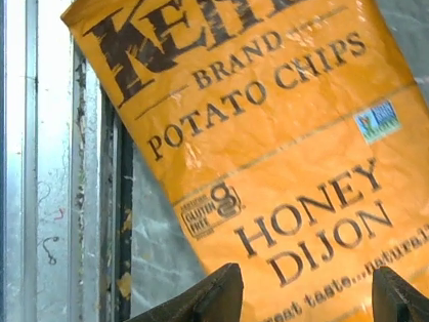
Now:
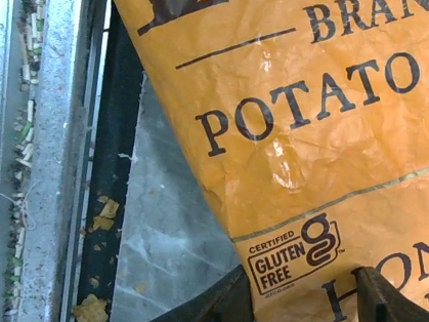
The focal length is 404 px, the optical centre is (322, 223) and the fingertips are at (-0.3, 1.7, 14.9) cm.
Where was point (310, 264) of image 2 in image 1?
[221, 216]
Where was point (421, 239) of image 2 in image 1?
[300, 193]
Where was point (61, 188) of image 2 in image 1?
[99, 201]
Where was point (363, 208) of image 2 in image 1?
[250, 176]
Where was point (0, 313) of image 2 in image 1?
[76, 283]
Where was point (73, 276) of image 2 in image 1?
[113, 258]
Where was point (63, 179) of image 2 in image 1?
[100, 196]
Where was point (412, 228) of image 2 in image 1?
[289, 186]
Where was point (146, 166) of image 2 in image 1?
[141, 182]
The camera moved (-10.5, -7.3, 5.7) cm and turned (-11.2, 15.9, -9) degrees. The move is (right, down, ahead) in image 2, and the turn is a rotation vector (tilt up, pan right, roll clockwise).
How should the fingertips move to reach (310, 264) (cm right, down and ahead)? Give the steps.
Match in image 1: (221, 216)
Lens distortion: small
With the camera's turn undone = (221, 216) rotated by (11.2, -15.9, 9) degrees = (94, 102)
Parallax in x = 94 - 310 = -216 px
Pixels from centre = 94 - 322 = -228 px
Depth = (focal length * move right - pixels from centre * move ahead) / parallax = (404 * (-10.5) - (-228) * 5.7) / (-216) = (-4242 - (-1299.6)) / (-216) = -2942.4 / (-216) = 13.6 cm
Right of the camera = (x - centre x) * depth / focal length = (310 - 322) * 13.6 / 404 = -0.4 cm
Down from the camera = (y - centre y) * depth / focal length = (264 - 223) * 13.6 / 404 = 1.4 cm
Offset = (right, down, depth) - fingertips = (-0.4, 1.4, 13.6) - (-0.3, 1.7, 14.9) = (-0.1, -0.3, -1.3) cm
If I closed now, would that point be between the fingertips? maybe
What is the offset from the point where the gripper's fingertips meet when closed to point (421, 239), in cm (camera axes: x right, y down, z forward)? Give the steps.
Match in image 1: (300, 193)
Lens distortion: small
With the camera's turn undone = (300, 193) rotated by (11.2, -15.9, 9) degrees = (192, 94)
Parallax in x = 192 - 421 = -229 px
Pixels from centre = 192 - 322 = -130 px
Depth = (focal length * move right - pixels from centre * move ahead) / parallax = (404 * (-10.5) - (-130) * 5.7) / (-229) = (-4242 - (-741)) / (-229) = -3501 / (-229) = 15.3 cm
Right of the camera = (x - centre x) * depth / focal length = (421 - 322) * 15.3 / 404 = 3.7 cm
Down from the camera = (y - centre y) * depth / focal length = (239 - 223) * 15.3 / 404 = 0.6 cm
Offset = (right, down, depth) - fingertips = (3.7, 0.6, 15.3) - (-0.3, 1.7, 14.9) = (4.0, -1.1, 0.4) cm
If I closed now, would that point be between the fingertips? maybe
